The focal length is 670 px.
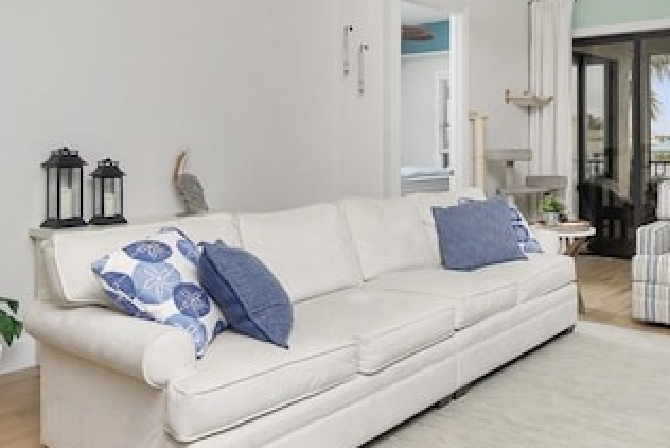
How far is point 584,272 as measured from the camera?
5818 millimetres

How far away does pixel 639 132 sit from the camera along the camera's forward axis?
593 centimetres

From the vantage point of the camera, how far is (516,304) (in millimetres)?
3421

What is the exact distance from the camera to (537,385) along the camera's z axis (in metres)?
3.23

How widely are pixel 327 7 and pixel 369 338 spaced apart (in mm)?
3226

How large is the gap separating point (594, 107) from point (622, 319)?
2781 mm

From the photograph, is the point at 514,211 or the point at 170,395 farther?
the point at 514,211

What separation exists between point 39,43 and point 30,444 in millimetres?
1991

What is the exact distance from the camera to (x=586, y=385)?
3.19 m

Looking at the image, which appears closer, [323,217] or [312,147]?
[323,217]

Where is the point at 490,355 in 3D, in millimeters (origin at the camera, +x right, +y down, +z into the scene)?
(766, 633, 3249)

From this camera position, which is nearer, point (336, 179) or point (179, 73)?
point (179, 73)

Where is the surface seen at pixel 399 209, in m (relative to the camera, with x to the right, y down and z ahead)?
(0.39, -0.09, 3.87)

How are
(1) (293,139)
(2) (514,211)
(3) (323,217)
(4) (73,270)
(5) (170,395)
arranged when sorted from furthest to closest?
(1) (293,139) → (2) (514,211) → (3) (323,217) → (4) (73,270) → (5) (170,395)

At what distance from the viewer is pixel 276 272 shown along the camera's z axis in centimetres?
309

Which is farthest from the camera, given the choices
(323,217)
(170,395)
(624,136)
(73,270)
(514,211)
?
(624,136)

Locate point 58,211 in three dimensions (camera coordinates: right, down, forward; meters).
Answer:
(-1.45, -0.09, 3.85)

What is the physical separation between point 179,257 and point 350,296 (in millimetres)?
885

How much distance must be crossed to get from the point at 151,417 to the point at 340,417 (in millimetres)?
641

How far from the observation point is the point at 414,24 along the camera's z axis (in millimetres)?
8663

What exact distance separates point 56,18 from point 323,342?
2.45 m

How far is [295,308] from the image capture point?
9.83ft

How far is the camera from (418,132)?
30.3 feet
